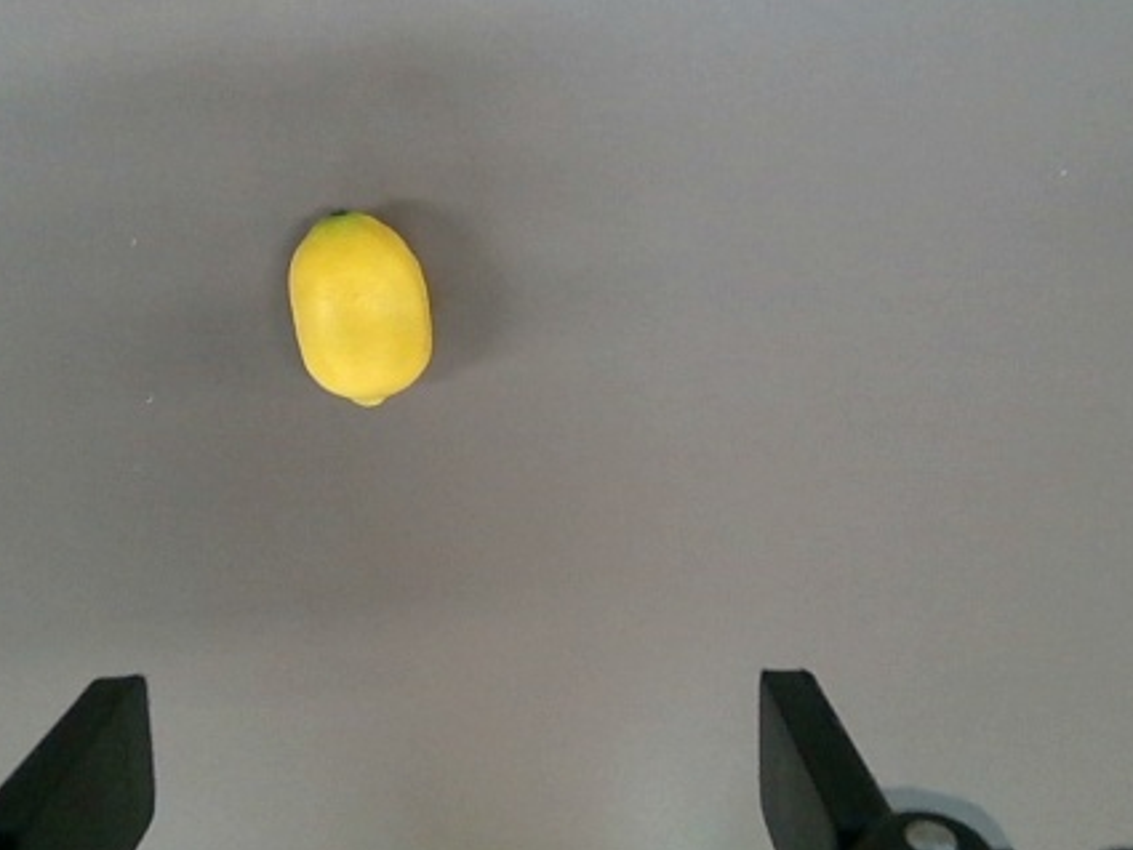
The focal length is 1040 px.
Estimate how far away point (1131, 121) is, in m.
0.472
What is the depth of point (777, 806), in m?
0.135
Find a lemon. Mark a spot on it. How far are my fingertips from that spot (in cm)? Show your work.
Where the fingertips would meet: at (456, 691), depth ≈ 16.4 cm
Lemon: at (353, 283), depth ≈ 44.4 cm
Ahead = object depth - fingertip depth = 44.4 - 16.4 = 28.0 cm
Right of the fingertips ≈ -6.3 cm
Down from the fingertips ≈ -7.4 cm
Total distance = √(ahead² + right² + down²) = √(28.0² + (-6.3)² + (-7.4)²) = 29.6 cm
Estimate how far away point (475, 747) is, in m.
0.593
